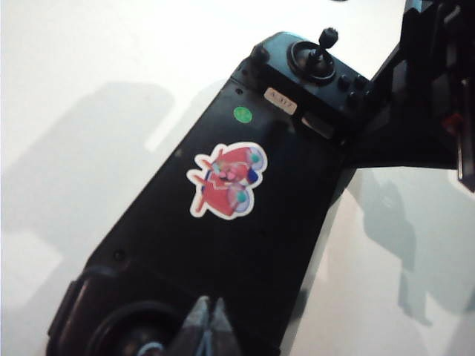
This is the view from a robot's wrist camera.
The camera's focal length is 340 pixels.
- Grasp planning: width of the red cartoon sticker seen at <226, 180>? Reply in plain English.
- The red cartoon sticker seen at <226, 180> measures 3.3 cm across.
